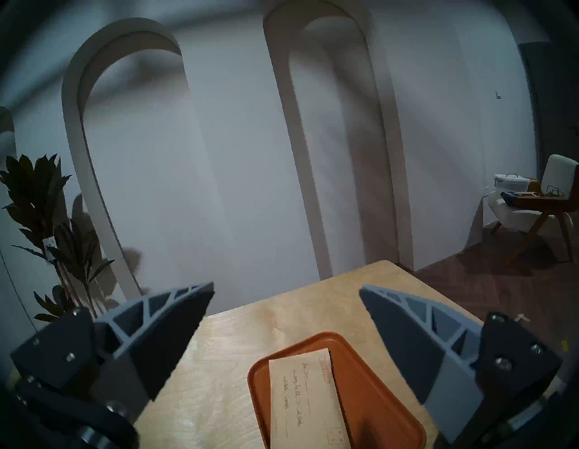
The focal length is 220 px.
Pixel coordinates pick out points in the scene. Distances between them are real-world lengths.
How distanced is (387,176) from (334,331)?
5.422ft

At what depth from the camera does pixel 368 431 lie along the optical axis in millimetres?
214

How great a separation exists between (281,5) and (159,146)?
1.34 metres

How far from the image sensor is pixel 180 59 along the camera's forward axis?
49.71 inches

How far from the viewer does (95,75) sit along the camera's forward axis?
1149mm

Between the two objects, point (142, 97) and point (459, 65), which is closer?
point (142, 97)

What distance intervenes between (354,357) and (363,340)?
44 mm

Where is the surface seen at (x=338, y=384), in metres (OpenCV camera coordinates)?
(0.074, 0.229, 0.288)

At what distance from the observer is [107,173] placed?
4.302ft

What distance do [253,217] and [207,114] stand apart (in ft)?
2.19

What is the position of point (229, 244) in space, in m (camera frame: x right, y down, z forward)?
(-0.411, 0.150, 1.569)

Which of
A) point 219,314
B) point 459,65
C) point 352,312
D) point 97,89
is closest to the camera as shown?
point 352,312

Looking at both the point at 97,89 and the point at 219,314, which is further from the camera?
the point at 97,89

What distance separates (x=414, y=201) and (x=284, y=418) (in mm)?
1742

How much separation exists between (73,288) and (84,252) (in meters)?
0.23

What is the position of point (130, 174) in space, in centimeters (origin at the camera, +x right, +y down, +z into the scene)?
(-103.1, -32.5, 134.8)

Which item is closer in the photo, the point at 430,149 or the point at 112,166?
the point at 112,166

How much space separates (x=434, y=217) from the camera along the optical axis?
168.6 centimetres

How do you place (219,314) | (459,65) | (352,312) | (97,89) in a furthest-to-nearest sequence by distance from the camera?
(459,65) → (97,89) → (219,314) → (352,312)

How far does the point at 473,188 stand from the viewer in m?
1.74

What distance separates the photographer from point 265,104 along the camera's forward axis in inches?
50.13

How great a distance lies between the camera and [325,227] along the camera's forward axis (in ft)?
5.62

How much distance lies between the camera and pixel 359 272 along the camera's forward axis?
0.55 m
